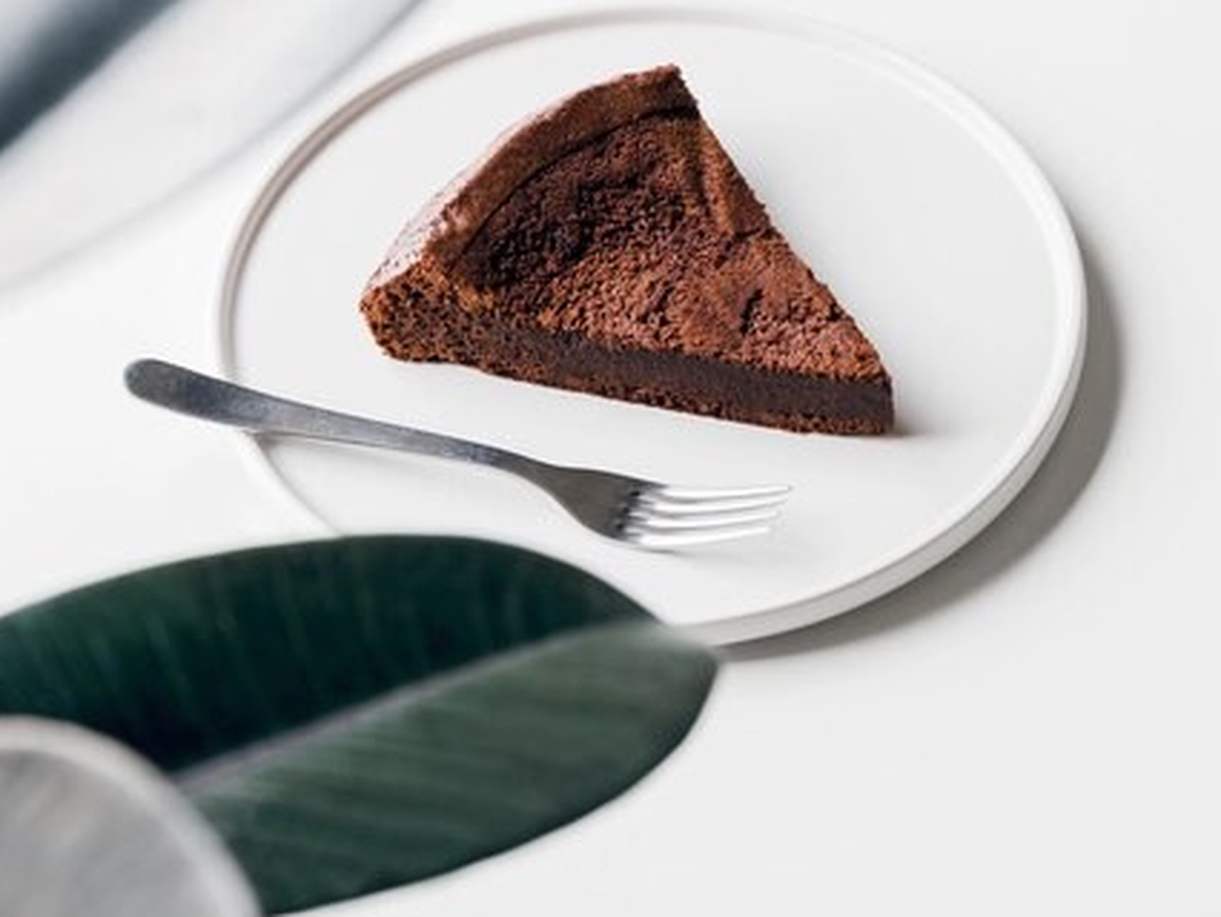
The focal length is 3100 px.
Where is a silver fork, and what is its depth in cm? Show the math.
Pixel: (563, 485)
Edges: (127, 376), (763, 531)
Span in the image = √((763 − 127)² + (531 − 376)²) = 655 px
Physical span ≈ 17.3 cm
Depth = focal length × physical span ÷ span in the image = 3100 × 17.3 ÷ 655 = 81.9 cm
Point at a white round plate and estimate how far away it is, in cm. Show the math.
Pixel: (838, 207)
Edges: (219, 302), (1079, 328)
Span in the image = √((1079 − 219)² + (328 − 302)²) = 860 px
Physical span ≈ 24.3 cm
Depth = focal length × physical span ÷ span in the image = 3100 × 24.3 ÷ 860 = 87.6 cm
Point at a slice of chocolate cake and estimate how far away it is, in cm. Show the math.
Pixel: (626, 273)
Edges: (425, 210), (878, 353)
Span in the image = √((878 − 425)² + (353 − 210)²) = 475 px
Physical span ≈ 13.7 cm
Depth = focal length × physical span ÷ span in the image = 3100 × 13.7 ÷ 475 = 89.4 cm
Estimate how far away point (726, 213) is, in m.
0.891
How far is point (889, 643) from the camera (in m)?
0.785
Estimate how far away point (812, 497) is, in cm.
81.8
